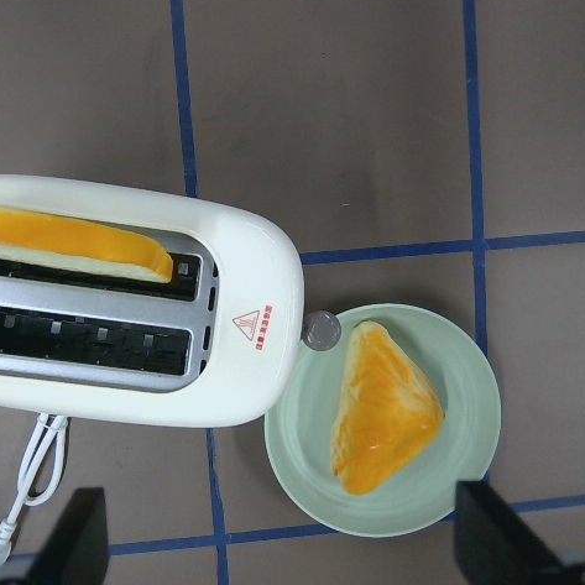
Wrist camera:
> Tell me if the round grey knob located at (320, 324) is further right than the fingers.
Yes.
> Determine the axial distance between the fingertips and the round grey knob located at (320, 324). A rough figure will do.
Looking down the gripper's axis, the fingertips are behind the round grey knob located at (320, 324) by 185 mm.
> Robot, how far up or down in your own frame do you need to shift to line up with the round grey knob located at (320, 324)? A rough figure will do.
In gripper coordinates, the vertical delta from the gripper's pointing axis to the round grey knob located at (320, 324) is 20 mm up.
